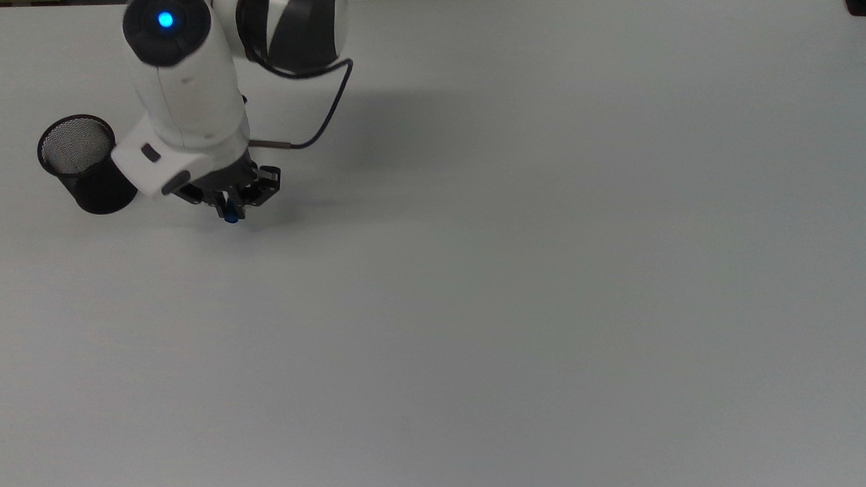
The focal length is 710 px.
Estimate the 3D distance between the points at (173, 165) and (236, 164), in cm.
7.6
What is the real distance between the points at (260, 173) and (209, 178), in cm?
7.9
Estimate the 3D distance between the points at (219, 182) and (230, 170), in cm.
2.1
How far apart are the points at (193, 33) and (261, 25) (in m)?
0.083
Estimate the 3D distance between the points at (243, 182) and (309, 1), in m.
0.248
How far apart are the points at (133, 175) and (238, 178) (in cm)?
11.6
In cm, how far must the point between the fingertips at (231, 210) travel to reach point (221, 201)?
2.4
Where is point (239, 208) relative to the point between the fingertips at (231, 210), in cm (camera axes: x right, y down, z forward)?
1.8, -0.1, -2.9
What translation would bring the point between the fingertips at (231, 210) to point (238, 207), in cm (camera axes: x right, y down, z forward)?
2.0, -0.1, -3.8
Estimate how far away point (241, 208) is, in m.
0.870
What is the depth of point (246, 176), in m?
0.784
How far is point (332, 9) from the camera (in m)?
0.633
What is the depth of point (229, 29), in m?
0.632
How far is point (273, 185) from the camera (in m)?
0.808
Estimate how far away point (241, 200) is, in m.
0.837
